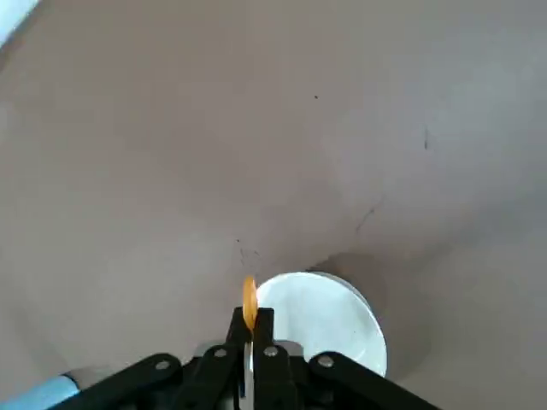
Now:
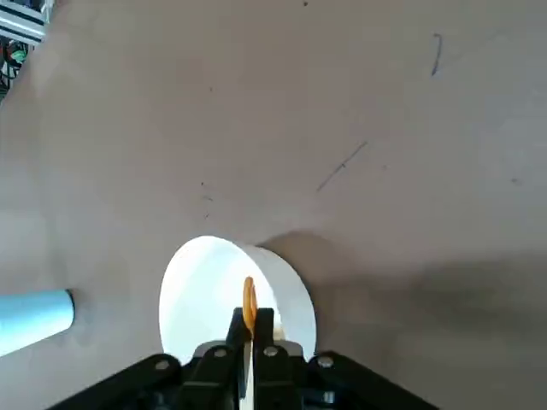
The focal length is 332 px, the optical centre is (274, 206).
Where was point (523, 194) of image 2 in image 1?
[493, 216]
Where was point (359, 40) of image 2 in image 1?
[367, 125]
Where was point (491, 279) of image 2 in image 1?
[485, 268]
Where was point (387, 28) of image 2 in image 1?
[387, 118]
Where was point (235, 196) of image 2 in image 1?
[277, 247]
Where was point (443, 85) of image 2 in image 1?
[433, 155]
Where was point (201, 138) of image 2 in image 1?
[228, 203]
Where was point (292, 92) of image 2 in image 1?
[317, 162]
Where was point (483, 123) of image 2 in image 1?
[462, 177]
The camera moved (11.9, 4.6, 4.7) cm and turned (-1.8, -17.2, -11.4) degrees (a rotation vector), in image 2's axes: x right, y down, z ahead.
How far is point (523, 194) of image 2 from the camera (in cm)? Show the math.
Same point in image 1: (493, 216)
Lens distortion: small
With the camera's turn undone = (493, 216) rotated by (1.8, 17.2, 11.4) degrees = (668, 275)
Disparity in x = 668 - 523 = 145 px
Pixels from centre = 668 - 274 = 394 px
Depth = (focal length × move right - pixels from centre × move ahead) / disparity = (332 × 11.9 - 394 × 4.7) / 145 = (3950.8 - 1851.8) / 145 = 2099 / 145 = 14.5 cm
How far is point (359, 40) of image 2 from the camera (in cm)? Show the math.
Same point in image 1: (367, 125)
Lens distortion: small
With the camera's turn undone = (367, 125) rotated by (1.8, 17.2, 11.4) degrees = (508, 135)
Disparity in x = 508 - 359 = 149 px
Pixels from centre = 508 - 274 = 234 px
Depth = (focal length × move right - pixels from centre × move ahead) / disparity = (332 × 11.9 - 234 × 4.7) / 149 = (3950.8 - 1099.8) / 149 = 2851 / 149 = 19.1 cm
